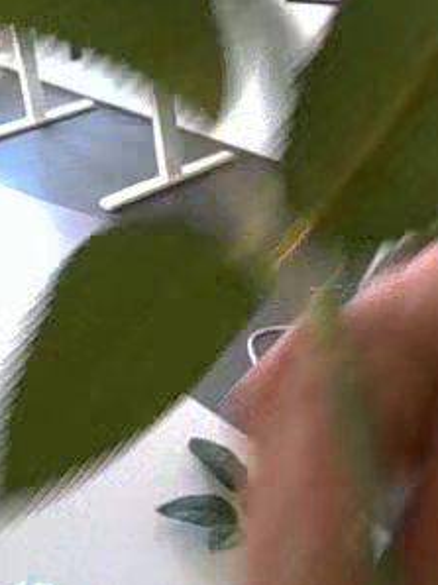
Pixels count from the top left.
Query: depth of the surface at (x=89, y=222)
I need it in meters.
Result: The z-distance from the camera to the surface at (x=89, y=222) is 2.69 m.
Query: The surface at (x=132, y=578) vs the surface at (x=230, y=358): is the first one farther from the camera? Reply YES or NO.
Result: NO
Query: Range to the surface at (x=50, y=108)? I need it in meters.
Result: The surface at (x=50, y=108) is at a depth of 3.78 m.
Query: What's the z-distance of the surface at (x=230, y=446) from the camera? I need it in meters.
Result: The depth of the surface at (x=230, y=446) is 0.66 m.
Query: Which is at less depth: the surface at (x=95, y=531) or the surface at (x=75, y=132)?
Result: In the comparison between the surface at (x=95, y=531) and the surface at (x=75, y=132), the closer to the camera is the surface at (x=95, y=531).
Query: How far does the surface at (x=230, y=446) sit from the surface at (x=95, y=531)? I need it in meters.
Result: The surface at (x=95, y=531) and the surface at (x=230, y=446) are 0.13 m apart.
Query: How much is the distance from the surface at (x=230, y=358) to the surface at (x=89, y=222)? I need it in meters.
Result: Measured point to point, the surface at (x=230, y=358) and the surface at (x=89, y=222) are 0.96 m apart.
